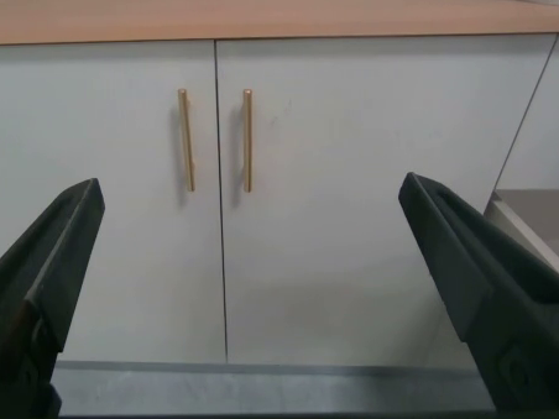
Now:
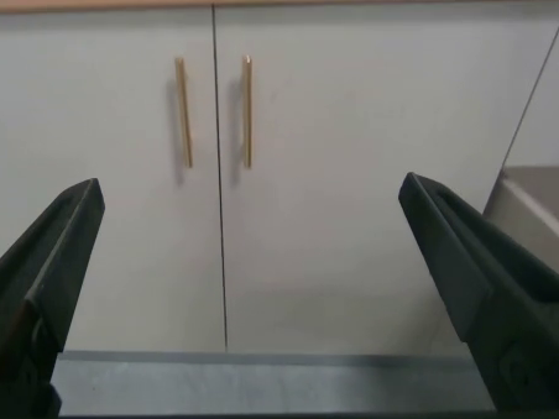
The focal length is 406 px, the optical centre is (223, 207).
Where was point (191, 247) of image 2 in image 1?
[192, 264]
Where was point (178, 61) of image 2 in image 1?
[181, 91]
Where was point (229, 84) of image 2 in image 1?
[230, 112]
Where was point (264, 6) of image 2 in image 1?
[264, 40]
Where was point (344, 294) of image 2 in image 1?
[341, 308]
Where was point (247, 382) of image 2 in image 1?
[247, 391]
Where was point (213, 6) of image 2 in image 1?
[215, 42]
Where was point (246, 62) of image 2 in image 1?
[247, 93]
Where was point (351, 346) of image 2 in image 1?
[348, 357]
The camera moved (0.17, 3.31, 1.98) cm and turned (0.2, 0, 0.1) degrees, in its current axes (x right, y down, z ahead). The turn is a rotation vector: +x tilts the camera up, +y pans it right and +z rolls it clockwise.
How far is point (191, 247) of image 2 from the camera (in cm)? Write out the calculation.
In image 1: (192, 264)
Lens distortion: small
With the camera's turn undone = (192, 264) rotated by (-0.2, 0, -0.1) degrees = (192, 265)
Shift in y = 265 - 247 = 18 px
Pixels from centre = 265 - 207 = 58 px
Depth = (focal length × move down - pixels from centre × move ahead) / shift = (406 × 3.31 - 58 × 1.98) / 18 = (1343.86 - 114.84) / 18 = 1229.02 / 18 = 68.3 cm
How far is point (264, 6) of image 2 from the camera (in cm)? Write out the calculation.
In image 1: (264, 40)
Lens distortion: small
With the camera's turn undone = (264, 40) rotated by (-0.2, 0, -0.1) degrees = (264, 42)
Shift in y = 42 - 6 = 36 px
Pixels from centre = 42 - 207 = -165 px
Depth = (focal length × move down - pixels from centre × move ahead) / shift = (406 × 3.31 - (-165) × 1.98) / 36 = (1343.86 - (-326.7)) / 36 = 1670.56 / 36 = 46.4 cm
